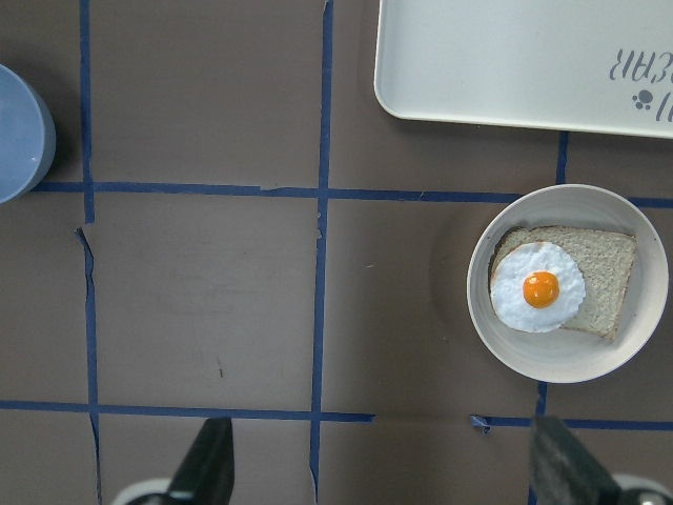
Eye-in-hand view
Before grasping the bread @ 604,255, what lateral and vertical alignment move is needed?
Move the gripper 25.1 cm to the right and 2.2 cm up.
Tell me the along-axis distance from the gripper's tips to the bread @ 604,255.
Approx. 32.6 cm.
